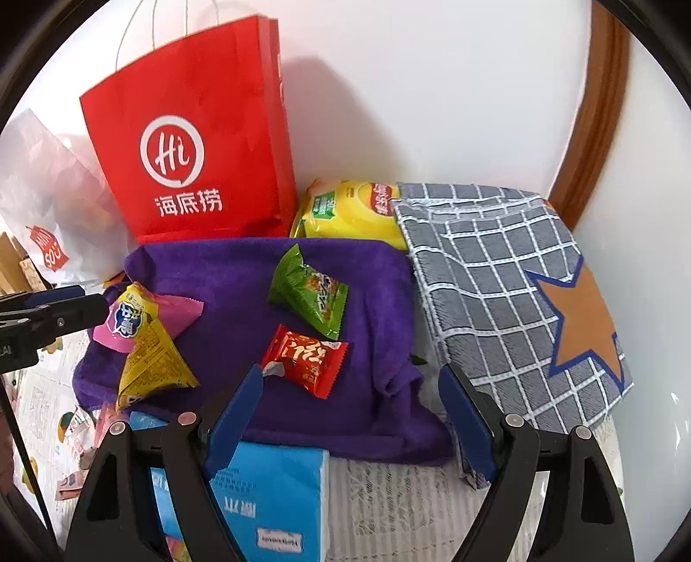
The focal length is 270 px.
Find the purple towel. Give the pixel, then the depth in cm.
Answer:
(242, 277), 28.7 cm

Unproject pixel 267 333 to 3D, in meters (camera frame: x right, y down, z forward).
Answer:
(-0.079, 0.038, 0.245)

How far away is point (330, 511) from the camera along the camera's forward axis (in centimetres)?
15.2

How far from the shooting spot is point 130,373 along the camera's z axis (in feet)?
0.510

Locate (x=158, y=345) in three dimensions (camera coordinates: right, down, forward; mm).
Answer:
(-163, 44, 181)

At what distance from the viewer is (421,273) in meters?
0.229

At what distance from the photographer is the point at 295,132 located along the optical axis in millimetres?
303

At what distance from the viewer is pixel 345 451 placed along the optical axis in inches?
6.23

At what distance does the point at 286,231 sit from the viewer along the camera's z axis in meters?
0.293

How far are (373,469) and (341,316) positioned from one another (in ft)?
0.466

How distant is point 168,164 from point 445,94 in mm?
346

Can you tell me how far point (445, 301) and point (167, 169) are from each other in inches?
11.88

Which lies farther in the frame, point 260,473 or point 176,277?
point 176,277

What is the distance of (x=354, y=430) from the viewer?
0.188 meters

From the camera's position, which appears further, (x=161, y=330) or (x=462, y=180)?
(x=462, y=180)

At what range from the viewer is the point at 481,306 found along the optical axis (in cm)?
23.8

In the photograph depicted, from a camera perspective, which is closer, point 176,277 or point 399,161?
point 176,277

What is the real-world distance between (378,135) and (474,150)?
0.151m
